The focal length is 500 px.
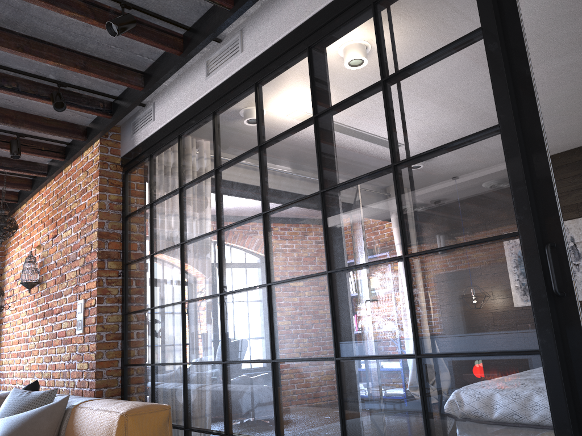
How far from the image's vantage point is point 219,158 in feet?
9.96

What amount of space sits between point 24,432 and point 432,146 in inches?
105

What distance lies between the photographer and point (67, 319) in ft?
13.6

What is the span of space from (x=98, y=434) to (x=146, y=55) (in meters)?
2.23

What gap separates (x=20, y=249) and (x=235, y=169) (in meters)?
3.71

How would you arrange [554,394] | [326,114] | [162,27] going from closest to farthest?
[554,394], [326,114], [162,27]

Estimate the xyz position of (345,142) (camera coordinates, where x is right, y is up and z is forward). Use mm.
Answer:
(246, 352, 2259)

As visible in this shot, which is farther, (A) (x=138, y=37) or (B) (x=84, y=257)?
(B) (x=84, y=257)

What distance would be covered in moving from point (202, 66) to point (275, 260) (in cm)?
147

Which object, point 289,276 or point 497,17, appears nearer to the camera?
point 497,17

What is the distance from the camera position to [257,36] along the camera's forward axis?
281 cm

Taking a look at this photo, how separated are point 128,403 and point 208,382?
1.45 feet

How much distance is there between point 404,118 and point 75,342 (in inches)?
125

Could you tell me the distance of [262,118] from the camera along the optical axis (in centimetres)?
275

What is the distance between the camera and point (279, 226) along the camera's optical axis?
8.35 feet

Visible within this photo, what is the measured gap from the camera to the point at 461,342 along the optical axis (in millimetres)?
1748

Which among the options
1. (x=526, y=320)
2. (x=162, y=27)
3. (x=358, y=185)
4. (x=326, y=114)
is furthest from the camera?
(x=162, y=27)

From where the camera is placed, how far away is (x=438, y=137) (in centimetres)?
190

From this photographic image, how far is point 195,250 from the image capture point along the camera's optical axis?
313cm

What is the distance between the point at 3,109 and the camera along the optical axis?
3.72 metres

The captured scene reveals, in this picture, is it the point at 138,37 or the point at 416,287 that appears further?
the point at 138,37

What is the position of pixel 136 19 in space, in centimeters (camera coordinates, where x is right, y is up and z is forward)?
(-86, 113, 281)

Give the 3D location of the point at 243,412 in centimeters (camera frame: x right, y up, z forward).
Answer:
(-25, -99, 261)
